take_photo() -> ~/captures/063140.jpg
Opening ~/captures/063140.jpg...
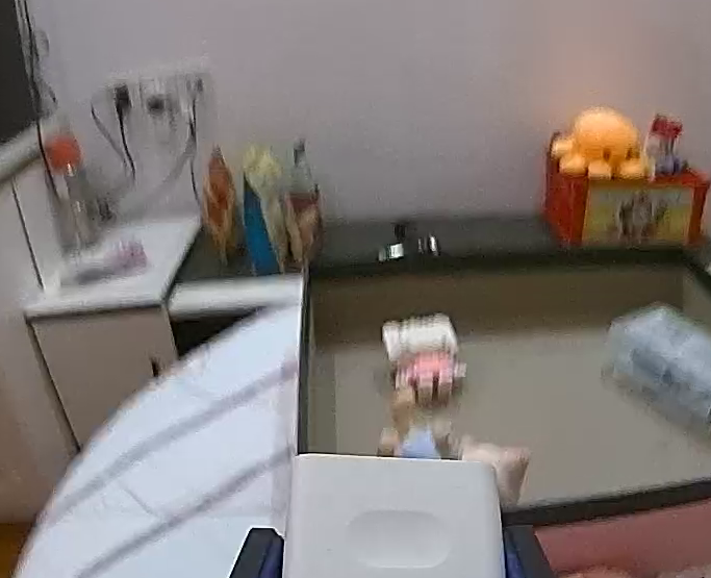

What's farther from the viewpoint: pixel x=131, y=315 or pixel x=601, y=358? pixel x=131, y=315
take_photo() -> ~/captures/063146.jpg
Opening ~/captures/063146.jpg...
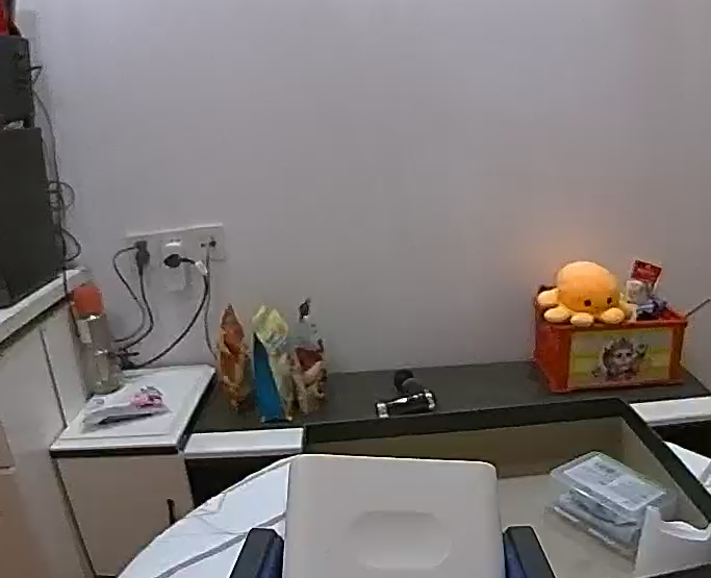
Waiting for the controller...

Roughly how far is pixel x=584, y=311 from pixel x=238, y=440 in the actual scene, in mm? 784 mm
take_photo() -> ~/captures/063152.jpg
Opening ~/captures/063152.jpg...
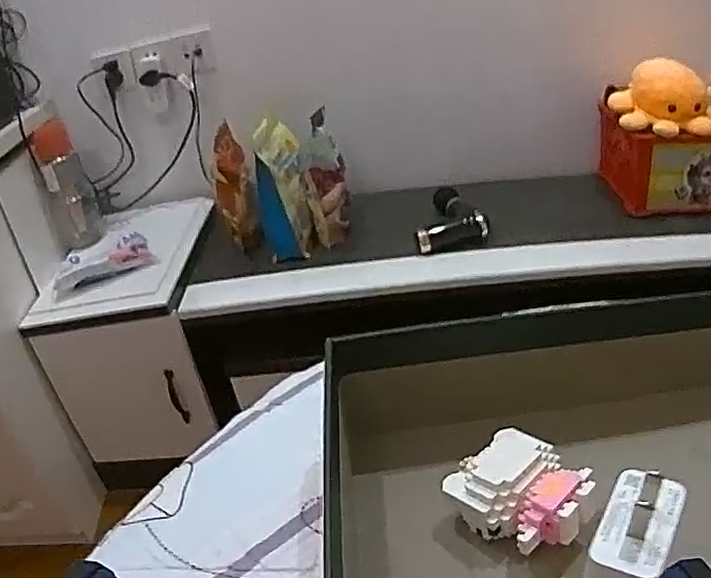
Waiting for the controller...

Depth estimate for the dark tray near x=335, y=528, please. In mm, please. 190 mm
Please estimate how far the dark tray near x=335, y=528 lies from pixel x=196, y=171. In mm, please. 1169 mm
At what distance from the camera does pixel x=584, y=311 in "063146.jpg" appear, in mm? 1332 mm
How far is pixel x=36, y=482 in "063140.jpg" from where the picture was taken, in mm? 1164 mm
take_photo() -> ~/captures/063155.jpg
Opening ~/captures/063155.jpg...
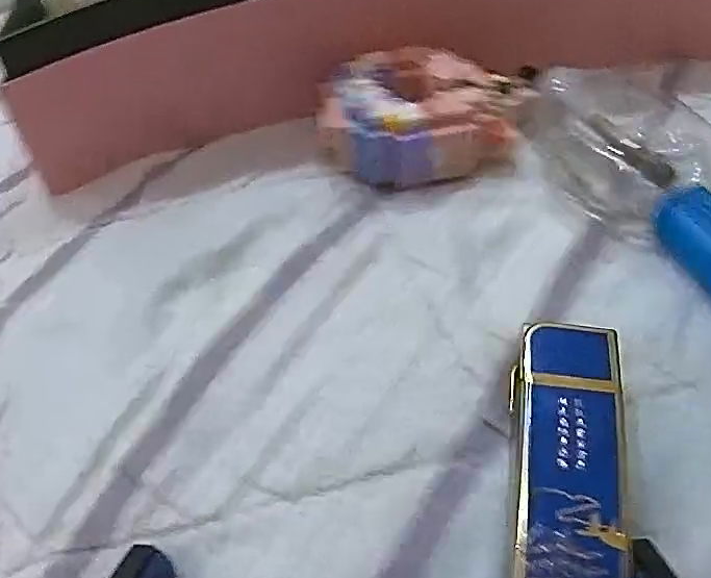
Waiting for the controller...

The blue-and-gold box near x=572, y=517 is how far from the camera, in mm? 99 mm
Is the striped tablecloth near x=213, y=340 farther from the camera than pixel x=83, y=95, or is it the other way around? pixel x=83, y=95
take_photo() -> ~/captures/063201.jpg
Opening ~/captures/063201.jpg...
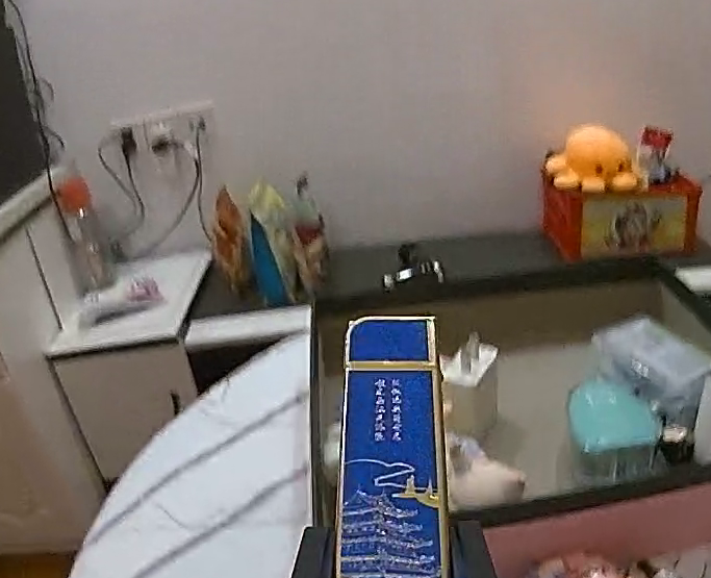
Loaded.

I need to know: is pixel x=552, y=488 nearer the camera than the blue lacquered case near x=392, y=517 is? no
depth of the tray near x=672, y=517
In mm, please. 276 mm
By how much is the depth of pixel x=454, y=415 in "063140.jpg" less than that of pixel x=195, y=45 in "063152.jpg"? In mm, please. 781 mm
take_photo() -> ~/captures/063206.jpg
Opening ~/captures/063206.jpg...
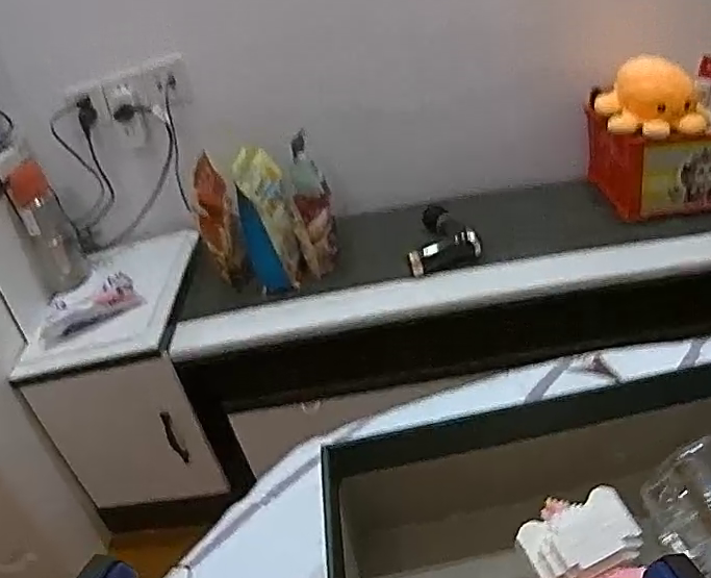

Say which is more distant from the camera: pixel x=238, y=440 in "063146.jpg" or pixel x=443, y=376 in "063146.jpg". pixel x=443, y=376 in "063146.jpg"
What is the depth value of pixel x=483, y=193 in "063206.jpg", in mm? 1249 mm
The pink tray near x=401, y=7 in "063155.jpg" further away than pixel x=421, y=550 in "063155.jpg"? yes
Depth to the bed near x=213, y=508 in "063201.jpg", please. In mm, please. 363 mm
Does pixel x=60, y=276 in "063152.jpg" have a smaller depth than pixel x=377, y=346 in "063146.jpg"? yes
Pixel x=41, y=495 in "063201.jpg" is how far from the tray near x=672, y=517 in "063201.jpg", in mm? 1257 mm
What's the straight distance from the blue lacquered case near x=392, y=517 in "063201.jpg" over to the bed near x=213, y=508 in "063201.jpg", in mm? 288 mm
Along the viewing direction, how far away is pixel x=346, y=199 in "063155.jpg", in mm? 174 mm
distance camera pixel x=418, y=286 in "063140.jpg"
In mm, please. 437 mm
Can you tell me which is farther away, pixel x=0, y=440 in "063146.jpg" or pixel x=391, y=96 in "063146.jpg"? pixel x=391, y=96 in "063146.jpg"
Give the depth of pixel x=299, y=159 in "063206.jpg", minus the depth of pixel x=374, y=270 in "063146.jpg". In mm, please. -489 mm
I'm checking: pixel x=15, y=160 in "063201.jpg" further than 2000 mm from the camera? no
